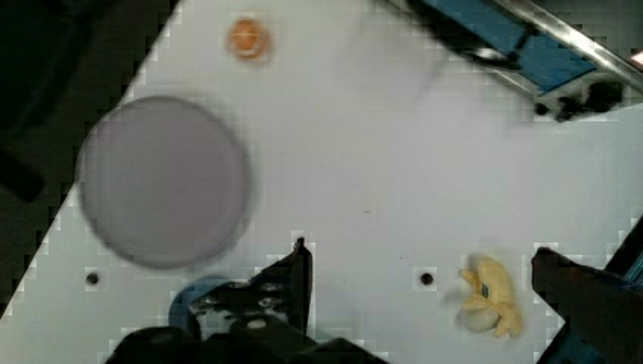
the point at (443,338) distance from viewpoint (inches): 21.0
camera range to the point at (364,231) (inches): 21.0
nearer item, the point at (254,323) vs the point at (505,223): point at (254,323)
